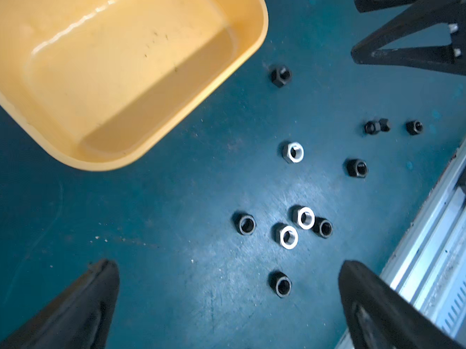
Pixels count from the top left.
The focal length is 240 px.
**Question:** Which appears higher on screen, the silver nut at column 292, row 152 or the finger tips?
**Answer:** the silver nut at column 292, row 152

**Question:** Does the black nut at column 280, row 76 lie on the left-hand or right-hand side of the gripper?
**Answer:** right

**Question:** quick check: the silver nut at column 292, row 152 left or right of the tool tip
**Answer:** right

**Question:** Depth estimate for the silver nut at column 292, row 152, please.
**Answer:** ~30.9 centimetres

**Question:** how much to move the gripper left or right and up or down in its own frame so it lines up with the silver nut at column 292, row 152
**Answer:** right: 8.3 centimetres, down: 6.4 centimetres

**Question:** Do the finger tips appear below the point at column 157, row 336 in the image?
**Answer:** no

